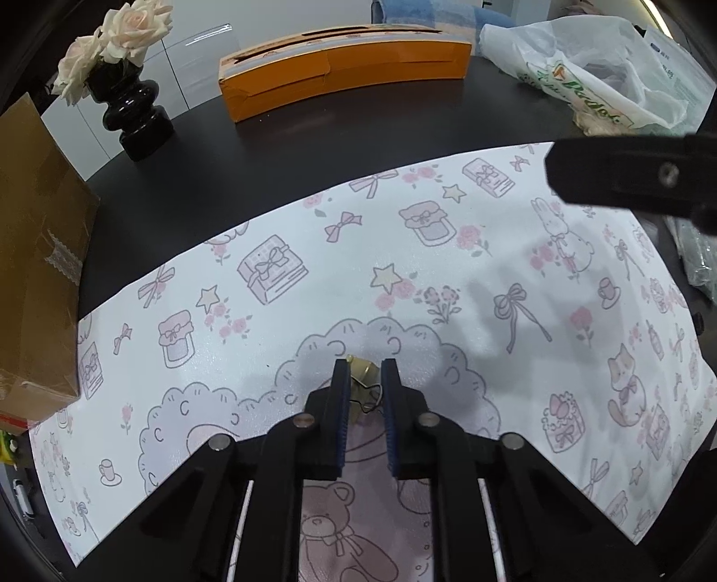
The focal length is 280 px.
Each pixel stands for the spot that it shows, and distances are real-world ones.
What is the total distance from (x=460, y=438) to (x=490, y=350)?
86 millimetres

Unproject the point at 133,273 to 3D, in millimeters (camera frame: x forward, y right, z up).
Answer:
(170, -196, 18)

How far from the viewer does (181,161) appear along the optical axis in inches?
9.04

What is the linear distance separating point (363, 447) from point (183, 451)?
4.32 inches

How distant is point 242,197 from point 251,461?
0.634 feet

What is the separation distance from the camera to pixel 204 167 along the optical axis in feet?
0.717

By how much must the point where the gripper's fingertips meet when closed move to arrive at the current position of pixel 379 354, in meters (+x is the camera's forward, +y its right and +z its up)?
(0.013, 0.008, 0.004)

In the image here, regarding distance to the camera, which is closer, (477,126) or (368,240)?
(368,240)

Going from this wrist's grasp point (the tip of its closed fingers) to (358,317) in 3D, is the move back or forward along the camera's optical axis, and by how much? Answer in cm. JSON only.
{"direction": "forward", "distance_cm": 2.2}

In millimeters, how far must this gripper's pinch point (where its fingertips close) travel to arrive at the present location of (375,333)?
23

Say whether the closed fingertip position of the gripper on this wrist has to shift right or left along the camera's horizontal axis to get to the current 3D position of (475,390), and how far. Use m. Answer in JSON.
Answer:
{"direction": "right", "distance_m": 0.059}

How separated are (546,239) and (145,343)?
302 mm

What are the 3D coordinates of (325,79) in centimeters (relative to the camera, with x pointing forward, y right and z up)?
(24.7, -4.7, 25.5)

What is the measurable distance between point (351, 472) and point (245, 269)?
0.448 feet

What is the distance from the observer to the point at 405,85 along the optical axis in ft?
0.909

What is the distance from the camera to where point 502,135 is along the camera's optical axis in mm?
230

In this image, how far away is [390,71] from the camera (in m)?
0.264

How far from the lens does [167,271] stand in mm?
169

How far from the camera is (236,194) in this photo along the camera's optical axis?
0.197 meters

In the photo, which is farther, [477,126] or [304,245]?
[477,126]

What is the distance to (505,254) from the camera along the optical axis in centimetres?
16.7

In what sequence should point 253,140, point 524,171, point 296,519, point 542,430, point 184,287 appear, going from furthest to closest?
1. point 253,140
2. point 524,171
3. point 184,287
4. point 542,430
5. point 296,519

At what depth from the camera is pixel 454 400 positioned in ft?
0.431

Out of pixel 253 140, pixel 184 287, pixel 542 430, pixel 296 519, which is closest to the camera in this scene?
pixel 296 519

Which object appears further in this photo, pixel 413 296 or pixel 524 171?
pixel 524 171

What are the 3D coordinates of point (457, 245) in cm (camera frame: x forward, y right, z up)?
(17.1, 6.0, 3.3)

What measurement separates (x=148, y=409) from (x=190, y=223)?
147 mm
